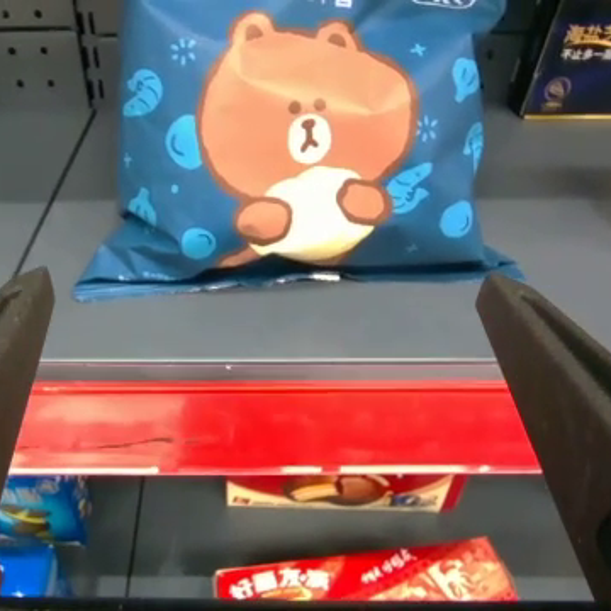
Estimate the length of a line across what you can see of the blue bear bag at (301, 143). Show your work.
True size ≈ 15.7 cm
Endpoints: (121, 149), (483, 138)
Size in the image = √((483 − 121)² + (149 − 138)²) = 362 px
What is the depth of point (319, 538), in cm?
59.1
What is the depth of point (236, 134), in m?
0.220
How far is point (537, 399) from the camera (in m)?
0.101
